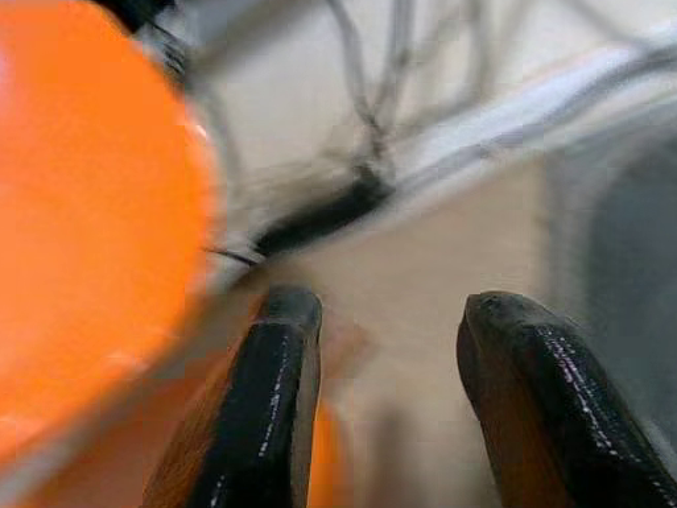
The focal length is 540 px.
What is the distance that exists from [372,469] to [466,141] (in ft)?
1.10

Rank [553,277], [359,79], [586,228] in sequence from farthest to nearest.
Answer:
1. [359,79]
2. [586,228]
3. [553,277]

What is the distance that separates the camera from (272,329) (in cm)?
7.5

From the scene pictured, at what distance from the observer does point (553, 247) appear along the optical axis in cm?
23.9

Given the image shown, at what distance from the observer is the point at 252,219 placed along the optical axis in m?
0.56

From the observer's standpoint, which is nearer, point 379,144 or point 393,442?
point 393,442

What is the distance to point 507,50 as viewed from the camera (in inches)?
16.71

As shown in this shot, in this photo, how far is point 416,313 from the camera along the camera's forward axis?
0.811 feet

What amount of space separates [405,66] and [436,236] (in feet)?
0.65

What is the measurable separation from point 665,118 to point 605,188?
6.4 cm

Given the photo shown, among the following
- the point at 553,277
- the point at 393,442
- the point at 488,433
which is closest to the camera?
the point at 488,433

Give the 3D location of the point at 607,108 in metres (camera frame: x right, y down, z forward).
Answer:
(0.188, -0.102, 0.366)

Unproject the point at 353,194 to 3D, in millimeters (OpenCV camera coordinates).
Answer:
(12, -51, 461)

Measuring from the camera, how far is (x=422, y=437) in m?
0.17

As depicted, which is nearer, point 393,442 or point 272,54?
point 393,442

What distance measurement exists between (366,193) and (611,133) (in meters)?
0.20

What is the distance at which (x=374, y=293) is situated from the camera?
29.4cm

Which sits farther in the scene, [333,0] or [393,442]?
[333,0]

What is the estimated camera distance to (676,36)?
373mm

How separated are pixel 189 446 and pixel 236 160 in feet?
1.71

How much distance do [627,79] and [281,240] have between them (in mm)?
311

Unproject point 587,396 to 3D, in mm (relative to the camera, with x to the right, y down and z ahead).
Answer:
(30, 17, 62)

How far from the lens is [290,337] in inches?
2.87
